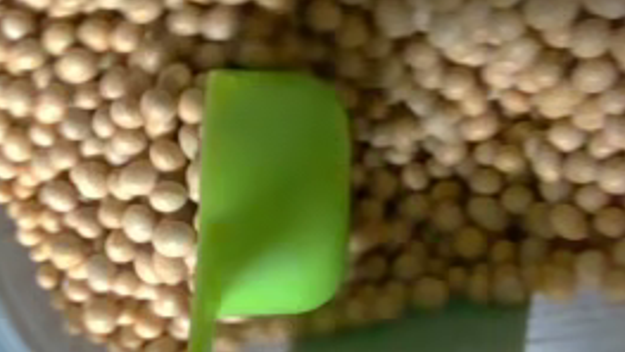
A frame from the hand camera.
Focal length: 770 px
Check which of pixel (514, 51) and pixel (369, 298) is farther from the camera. Pixel (369, 298)
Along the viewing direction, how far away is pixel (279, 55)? 14.1 centimetres
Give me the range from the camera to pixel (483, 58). 13.4 centimetres
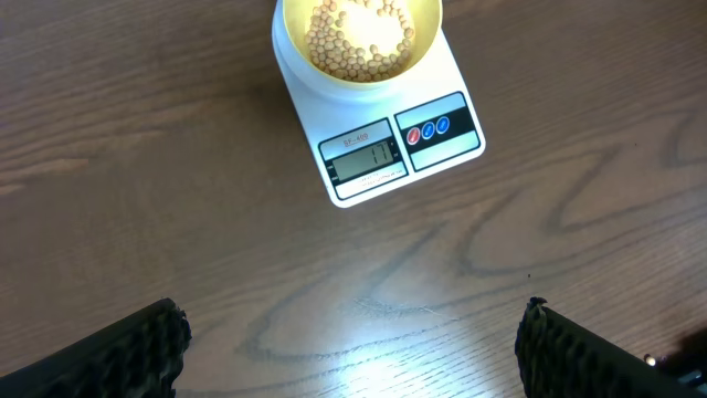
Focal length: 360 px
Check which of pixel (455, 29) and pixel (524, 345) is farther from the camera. Pixel (455, 29)
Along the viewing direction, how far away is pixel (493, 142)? 34.5 centimetres
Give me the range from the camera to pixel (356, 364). 32.3 centimetres
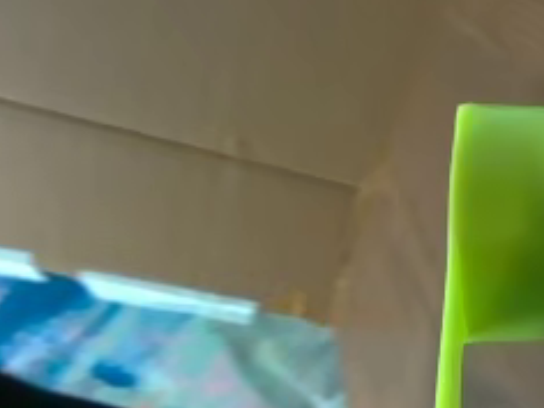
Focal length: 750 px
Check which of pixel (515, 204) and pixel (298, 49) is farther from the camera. Pixel (298, 49)
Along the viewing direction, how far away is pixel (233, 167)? 99.0 centimetres
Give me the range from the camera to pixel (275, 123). 96.9 centimetres
